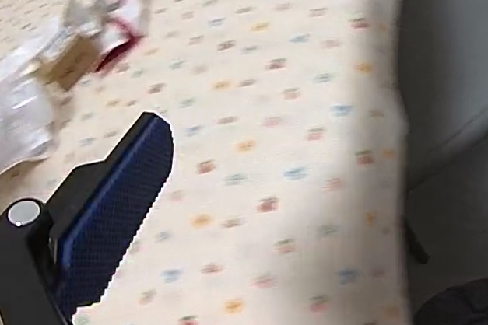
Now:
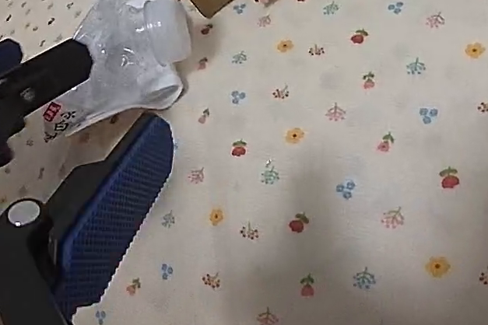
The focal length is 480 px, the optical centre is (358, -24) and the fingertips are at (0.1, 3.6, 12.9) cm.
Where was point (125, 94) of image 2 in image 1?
[18, 152]
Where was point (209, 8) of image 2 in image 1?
[66, 85]
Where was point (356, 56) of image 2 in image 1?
[154, 101]
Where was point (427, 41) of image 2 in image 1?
[193, 84]
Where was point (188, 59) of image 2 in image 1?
[55, 121]
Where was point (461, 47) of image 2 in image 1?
[213, 84]
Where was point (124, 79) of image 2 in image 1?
[15, 141]
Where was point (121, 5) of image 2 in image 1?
[7, 91]
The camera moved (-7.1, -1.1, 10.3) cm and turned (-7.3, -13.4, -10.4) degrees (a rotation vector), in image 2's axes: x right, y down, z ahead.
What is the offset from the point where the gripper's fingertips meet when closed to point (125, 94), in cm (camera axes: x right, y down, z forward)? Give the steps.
Match in image 1: (18, 152)
Lens distortion: too large to triangulate
Estimated depth ≈ 21.1 cm
Right of the camera ≈ -11.5 cm
Down from the camera ≈ 5.8 cm
From the fingertips = (right, down, depth) - fingertips = (-11.5, 5.8, 21.1) - (0.1, 3.6, 12.9) = (-11.6, 2.2, 8.2) cm
Would the fingertips close on that exact spot? no
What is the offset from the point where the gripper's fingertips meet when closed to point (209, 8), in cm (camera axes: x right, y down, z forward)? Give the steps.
Match in image 1: (66, 85)
Lens distortion: too large to triangulate
Estimated depth ≈ 25.3 cm
Right of the camera ≈ -8.2 cm
Down from the camera ≈ 1.8 cm
From the fingertips = (right, down, depth) - fingertips = (-8.2, 1.8, 25.3) - (0.1, 3.6, 12.9) = (-8.3, -1.8, 12.4) cm
Would the fingertips close on that exact spot? no
